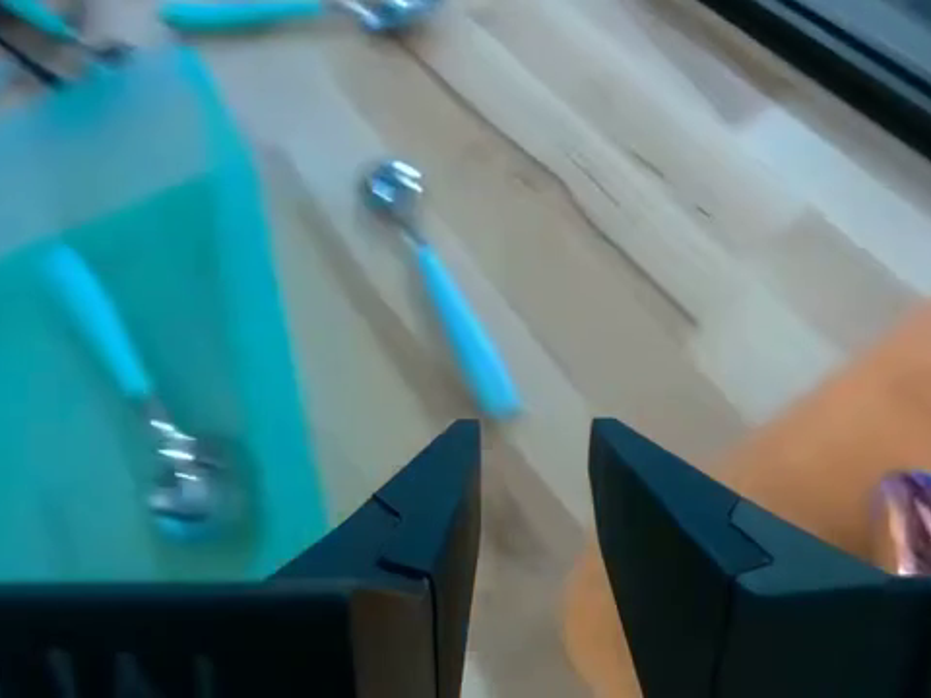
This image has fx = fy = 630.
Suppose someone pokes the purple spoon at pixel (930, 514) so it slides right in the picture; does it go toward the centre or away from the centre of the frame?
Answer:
Away from the centre
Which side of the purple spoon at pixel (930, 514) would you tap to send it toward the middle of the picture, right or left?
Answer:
Right
